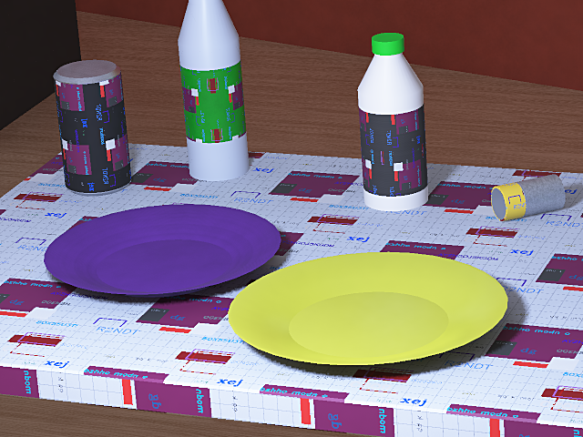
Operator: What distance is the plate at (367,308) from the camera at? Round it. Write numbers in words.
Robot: one hundred ninety-five centimetres
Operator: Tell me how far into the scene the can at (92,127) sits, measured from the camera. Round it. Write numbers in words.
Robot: two hundred twenty-three centimetres
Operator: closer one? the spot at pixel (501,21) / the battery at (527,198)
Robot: the battery at (527,198)
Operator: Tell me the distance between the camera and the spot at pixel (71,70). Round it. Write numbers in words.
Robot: two hundred twenty-four centimetres
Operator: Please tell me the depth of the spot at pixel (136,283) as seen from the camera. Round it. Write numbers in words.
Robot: two hundred three centimetres
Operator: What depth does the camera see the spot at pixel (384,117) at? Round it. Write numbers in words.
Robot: two hundred thirteen centimetres
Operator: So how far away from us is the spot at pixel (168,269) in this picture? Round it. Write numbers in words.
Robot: two hundred six centimetres
